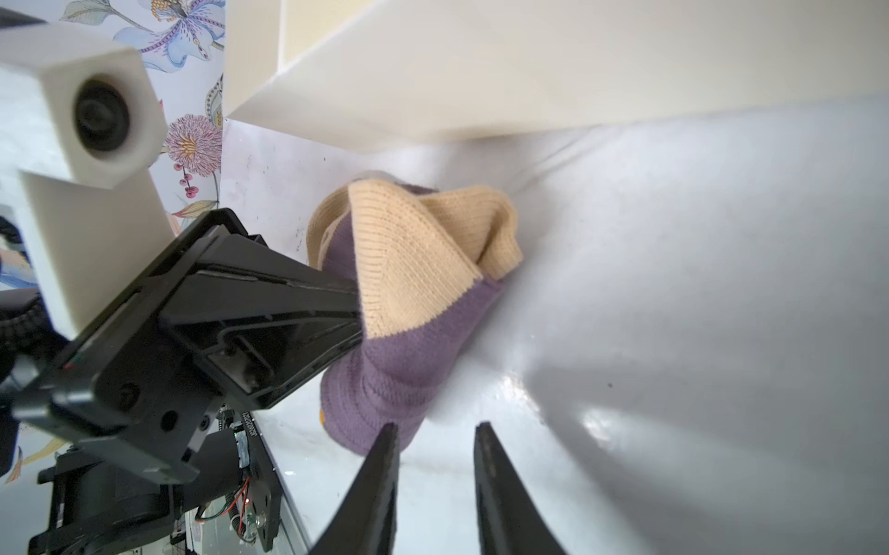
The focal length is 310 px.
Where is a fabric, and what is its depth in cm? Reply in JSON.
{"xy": [427, 249], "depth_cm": 8.8}
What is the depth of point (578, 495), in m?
0.095
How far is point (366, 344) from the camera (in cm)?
10.7
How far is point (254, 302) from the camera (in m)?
0.116
